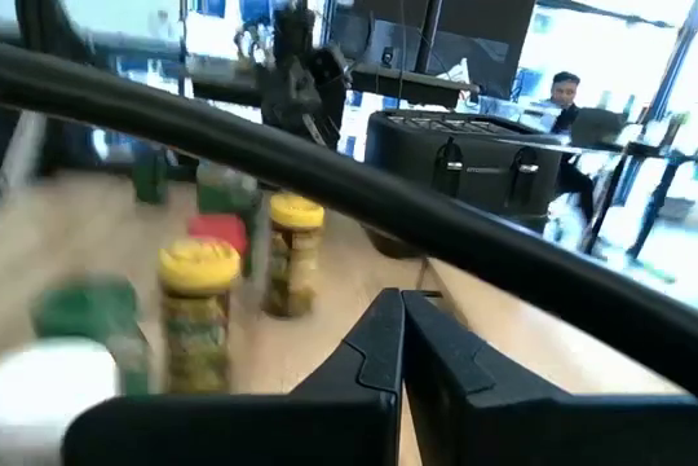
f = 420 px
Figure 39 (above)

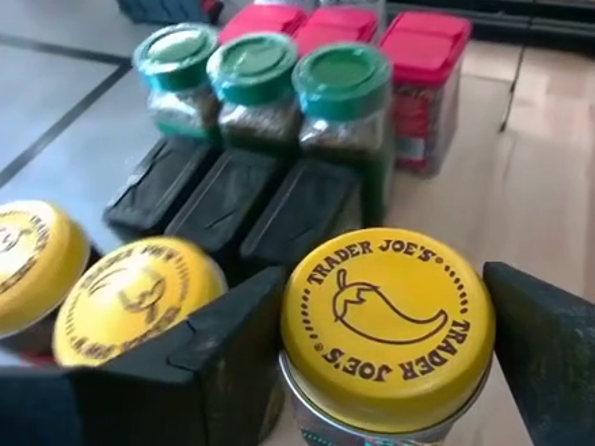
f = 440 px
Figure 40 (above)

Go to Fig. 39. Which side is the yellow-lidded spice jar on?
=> Left.
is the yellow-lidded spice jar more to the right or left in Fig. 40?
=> Right.
